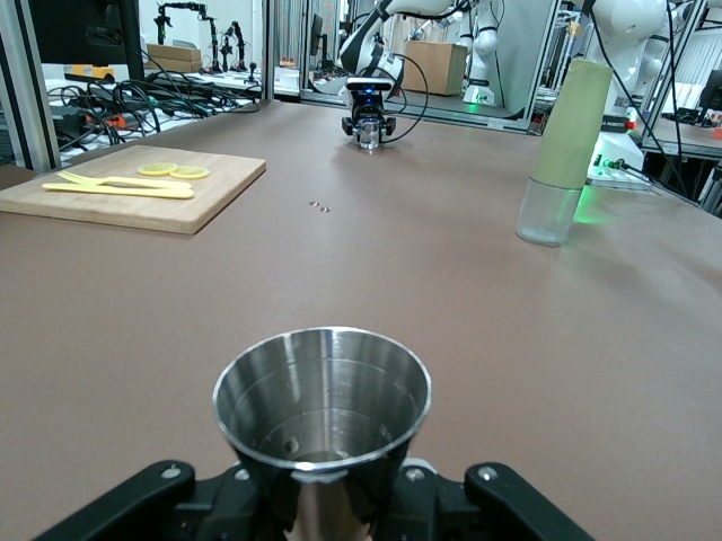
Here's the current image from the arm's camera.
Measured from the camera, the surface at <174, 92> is 134.5 centimeters away.
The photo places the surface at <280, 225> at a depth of 56.1 centimeters.
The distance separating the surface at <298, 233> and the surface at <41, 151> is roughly 39.3 centimeters.
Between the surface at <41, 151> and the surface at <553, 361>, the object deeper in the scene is the surface at <41, 151>.
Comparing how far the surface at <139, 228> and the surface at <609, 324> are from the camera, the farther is the surface at <139, 228>.
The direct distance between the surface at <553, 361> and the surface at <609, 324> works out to 11.0 centimeters.
